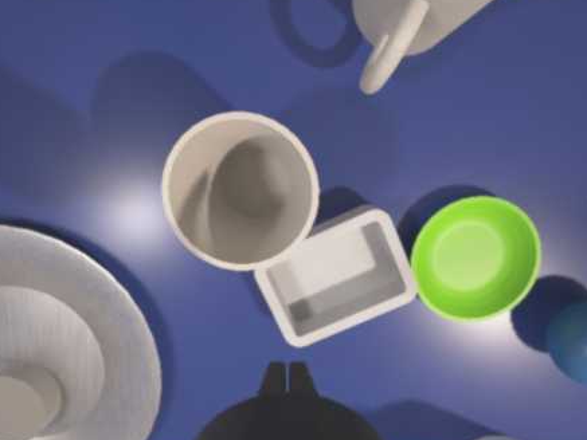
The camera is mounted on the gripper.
(1) the depth at the bowl at pixel 476,259?
Solution: About 29.7cm.
(2) Depth to the tray at pixel 339,277, please.
Solution: 30.0cm from the camera.
(3) How far into the scene is the cup at pixel 239,191, counting from the camera?
Solution: Somewhere near 29.0cm.
(4) So how far away from us is the cylinder at pixel 15,403 in this picture?
Solution: It's about 28.8cm away.
(5) Say how far the tray at pixel 339,277 is from the bowl at pixel 476,259.
Solution: Roughly 9.6cm.
